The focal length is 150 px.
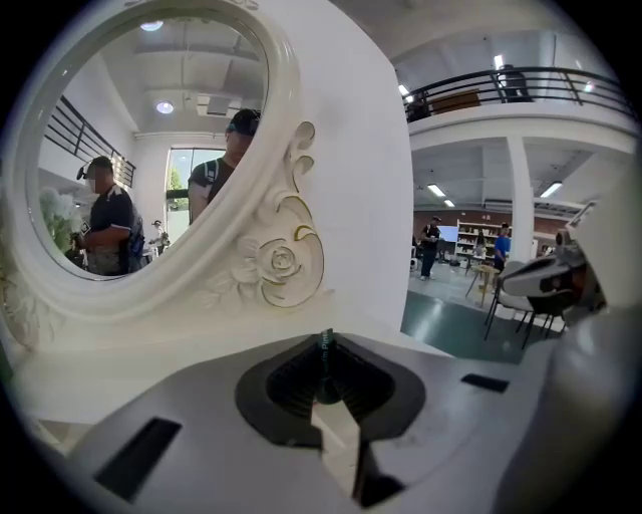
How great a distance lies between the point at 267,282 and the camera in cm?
20.7

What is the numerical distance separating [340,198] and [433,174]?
3.94 meters

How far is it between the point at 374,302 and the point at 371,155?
0.48 meters

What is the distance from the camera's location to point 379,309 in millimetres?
524

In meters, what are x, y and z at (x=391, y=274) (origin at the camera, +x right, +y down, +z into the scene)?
(0.261, 0.067, 0.551)

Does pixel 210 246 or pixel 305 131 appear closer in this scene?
pixel 210 246

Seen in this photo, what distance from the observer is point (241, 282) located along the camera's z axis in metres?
0.19

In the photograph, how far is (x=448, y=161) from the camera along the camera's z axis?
2.06 m

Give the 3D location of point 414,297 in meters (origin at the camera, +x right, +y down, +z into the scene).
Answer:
(1.478, 0.658, 2.203)

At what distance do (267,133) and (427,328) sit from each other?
6.717ft

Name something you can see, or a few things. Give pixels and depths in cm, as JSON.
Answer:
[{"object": "thin dark makeup pencil", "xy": [326, 343], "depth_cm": 9.4}]

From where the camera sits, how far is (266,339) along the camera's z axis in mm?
190

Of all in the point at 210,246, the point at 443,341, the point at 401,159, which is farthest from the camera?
the point at 443,341

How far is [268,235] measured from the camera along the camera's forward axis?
0.20 m

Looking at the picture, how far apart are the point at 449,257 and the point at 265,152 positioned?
5.79 m

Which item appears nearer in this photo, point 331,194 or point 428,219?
point 331,194

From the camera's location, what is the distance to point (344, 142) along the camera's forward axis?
331 mm

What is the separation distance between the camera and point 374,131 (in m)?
0.40
